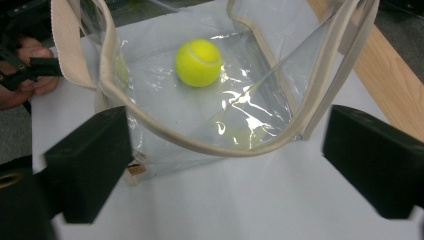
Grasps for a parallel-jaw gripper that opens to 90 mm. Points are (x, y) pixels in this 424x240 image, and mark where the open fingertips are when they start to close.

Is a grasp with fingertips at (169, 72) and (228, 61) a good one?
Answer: Yes

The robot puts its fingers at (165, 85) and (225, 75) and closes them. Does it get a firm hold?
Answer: No

